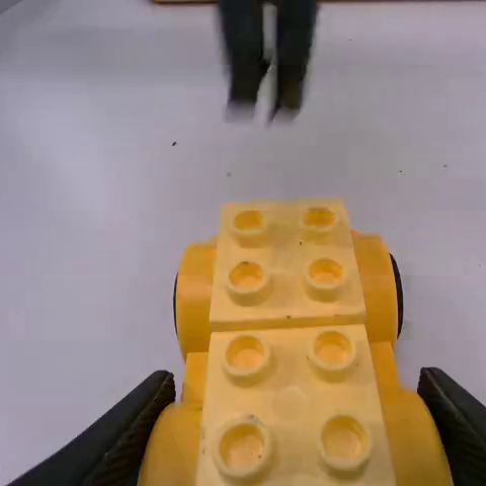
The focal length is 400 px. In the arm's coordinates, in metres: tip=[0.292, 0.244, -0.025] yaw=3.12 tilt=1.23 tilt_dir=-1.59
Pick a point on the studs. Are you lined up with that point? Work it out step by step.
Studs: pixel (325, 276)
Going straight down, the gripper lands at: (303, 393)
Gap right in the image ≈ 0.005 m
Gap up in the image ≈ 0.014 m
Image right, in the arm's axes = (cos(yaw), sin(yaw)) = (cos(3.12), sin(3.12)) = (-1.000, 0.022)
Image up, in the arm's axes = (-sin(yaw), cos(yaw)) = (-0.022, -1.000)
Move = gap right · image right + gap up · image up = 0.005 · (-1.000, 0.022) + 0.014 · (-0.022, -1.000) = (-0.005, -0.014) m
New position = tip + move = (0.292, 0.244) + (-0.005, -0.014) = (0.287, 0.230) m
Distance to move = √((-0.005)² + (-0.014)²) = 0.015 m
Lined up (within 0.02 m)? 0.015 < 0.02, so yes
